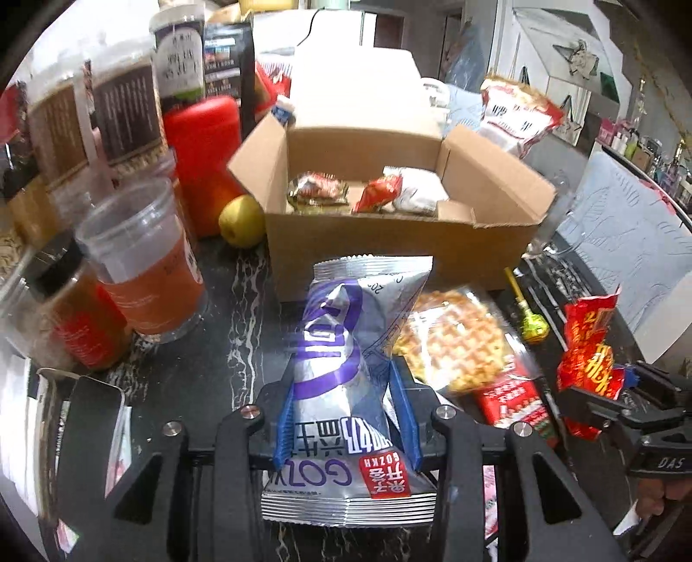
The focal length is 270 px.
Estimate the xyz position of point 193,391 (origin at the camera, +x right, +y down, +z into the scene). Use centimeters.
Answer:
(-11.0, 7.2, 16.1)

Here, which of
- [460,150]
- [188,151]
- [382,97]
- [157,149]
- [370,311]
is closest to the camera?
[370,311]

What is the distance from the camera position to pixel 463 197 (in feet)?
1.034

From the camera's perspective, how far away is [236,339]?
0.195 m

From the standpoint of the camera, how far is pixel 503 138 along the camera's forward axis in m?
0.339

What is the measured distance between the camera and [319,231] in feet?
0.554

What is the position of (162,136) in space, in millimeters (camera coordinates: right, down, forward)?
(-152, -130, 154)

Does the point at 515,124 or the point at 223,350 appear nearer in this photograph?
the point at 223,350

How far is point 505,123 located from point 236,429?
1.722 ft

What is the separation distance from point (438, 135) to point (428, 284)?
274 mm

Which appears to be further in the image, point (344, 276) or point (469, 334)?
point (469, 334)

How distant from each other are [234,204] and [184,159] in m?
0.072

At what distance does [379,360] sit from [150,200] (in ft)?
0.609

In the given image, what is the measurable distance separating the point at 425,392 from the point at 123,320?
0.230 metres

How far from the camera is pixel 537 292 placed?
25.5 centimetres

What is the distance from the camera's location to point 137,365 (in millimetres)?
165

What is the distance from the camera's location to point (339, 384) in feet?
0.289

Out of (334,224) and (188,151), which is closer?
(334,224)

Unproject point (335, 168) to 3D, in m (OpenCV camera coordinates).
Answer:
(-0.014, -0.184, 0.363)

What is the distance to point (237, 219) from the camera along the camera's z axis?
0.232 m

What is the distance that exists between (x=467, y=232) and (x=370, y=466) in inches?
6.51

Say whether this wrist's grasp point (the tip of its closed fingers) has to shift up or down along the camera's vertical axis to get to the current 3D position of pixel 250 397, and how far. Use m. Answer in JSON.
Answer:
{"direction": "down", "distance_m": 0.037}

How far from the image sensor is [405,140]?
1.118 ft

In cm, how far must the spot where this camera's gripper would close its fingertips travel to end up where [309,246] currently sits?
8.5

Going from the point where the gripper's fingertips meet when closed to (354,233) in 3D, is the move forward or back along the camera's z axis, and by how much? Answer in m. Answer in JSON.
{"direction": "forward", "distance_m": 0.042}

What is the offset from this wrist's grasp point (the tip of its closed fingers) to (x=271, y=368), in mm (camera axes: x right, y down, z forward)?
(-53, 20, 51)

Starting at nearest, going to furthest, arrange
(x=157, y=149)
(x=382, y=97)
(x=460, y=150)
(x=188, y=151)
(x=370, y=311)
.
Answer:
(x=370, y=311)
(x=157, y=149)
(x=188, y=151)
(x=460, y=150)
(x=382, y=97)
